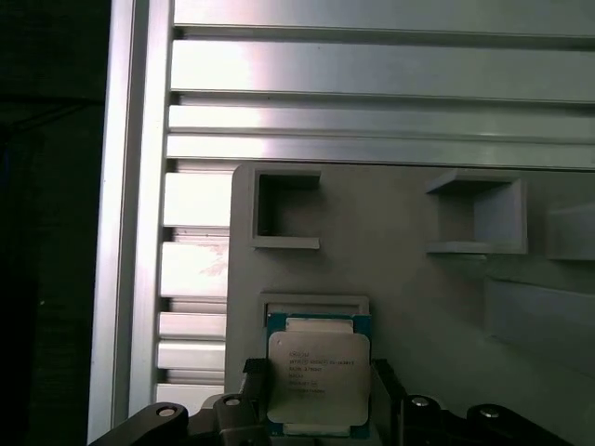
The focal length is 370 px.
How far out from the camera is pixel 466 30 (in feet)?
0.712

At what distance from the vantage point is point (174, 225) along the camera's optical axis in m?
0.212

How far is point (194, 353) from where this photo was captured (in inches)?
8.16

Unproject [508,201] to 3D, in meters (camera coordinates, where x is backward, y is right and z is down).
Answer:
(-0.171, 0.099, -0.012)

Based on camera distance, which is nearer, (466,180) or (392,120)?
(466,180)

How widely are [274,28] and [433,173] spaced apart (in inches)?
4.98

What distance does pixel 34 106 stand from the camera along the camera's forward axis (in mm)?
1051

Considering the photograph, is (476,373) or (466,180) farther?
(476,373)

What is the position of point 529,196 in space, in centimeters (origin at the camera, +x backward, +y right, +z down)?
(-20.5, 13.1, -1.7)

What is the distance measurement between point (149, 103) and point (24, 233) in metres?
1.084

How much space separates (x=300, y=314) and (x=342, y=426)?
4.8 centimetres

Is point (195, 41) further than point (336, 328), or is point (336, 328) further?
point (195, 41)

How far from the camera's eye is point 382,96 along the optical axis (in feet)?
0.707

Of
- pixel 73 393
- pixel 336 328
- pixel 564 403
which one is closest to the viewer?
pixel 336 328

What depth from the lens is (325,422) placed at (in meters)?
0.150

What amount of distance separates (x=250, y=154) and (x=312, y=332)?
4.33 inches

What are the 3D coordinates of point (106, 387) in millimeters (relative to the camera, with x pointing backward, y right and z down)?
(-205, -106, 90)

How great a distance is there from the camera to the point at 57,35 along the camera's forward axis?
3.572 feet

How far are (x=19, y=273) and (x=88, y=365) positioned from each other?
0.330 metres

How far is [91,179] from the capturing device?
1.056m

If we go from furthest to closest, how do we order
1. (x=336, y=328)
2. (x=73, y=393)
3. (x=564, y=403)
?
(x=73, y=393) → (x=564, y=403) → (x=336, y=328)

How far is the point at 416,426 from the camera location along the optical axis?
0.329 feet

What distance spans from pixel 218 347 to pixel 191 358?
1.6 centimetres
